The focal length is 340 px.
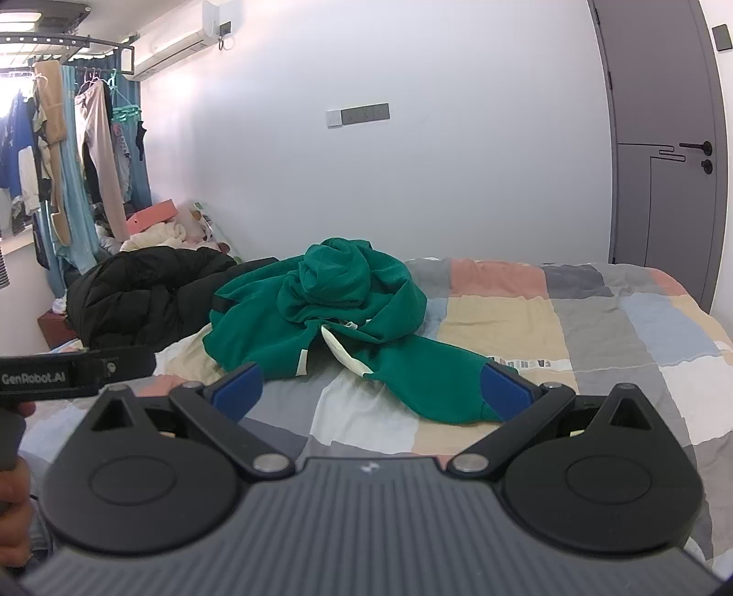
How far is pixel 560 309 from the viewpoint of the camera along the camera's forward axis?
588mm

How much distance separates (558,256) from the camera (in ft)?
5.409

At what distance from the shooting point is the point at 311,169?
178.5cm

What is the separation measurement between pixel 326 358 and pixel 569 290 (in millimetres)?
520

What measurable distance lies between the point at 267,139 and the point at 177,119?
0.772 metres

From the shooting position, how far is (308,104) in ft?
5.411

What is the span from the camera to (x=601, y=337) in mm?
484

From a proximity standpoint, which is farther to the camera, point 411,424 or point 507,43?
point 507,43

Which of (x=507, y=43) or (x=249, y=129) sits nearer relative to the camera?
(x=507, y=43)

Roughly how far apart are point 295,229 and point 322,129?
1.988 ft

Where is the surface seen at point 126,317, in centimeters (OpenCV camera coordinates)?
(-55.1, 6.1, 61.6)

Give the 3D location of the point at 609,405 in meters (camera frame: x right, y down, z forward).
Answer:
(0.062, 0.030, 0.068)

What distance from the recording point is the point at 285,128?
1.726 m

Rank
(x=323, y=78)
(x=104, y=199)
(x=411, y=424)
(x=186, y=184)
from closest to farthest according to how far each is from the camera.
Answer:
(x=411, y=424) → (x=104, y=199) → (x=323, y=78) → (x=186, y=184)

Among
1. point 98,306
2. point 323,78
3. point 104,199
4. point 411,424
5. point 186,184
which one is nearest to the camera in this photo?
point 411,424

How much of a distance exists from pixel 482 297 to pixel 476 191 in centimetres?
113.2

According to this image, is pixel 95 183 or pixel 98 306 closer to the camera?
pixel 98 306

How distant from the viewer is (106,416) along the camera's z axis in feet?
0.206

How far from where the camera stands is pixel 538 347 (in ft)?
1.649

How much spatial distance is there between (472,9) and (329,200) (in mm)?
1357

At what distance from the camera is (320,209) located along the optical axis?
1.859 meters

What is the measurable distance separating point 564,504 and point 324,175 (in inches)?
74.38

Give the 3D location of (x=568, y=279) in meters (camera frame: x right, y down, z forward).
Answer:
(0.444, -0.024, 0.667)
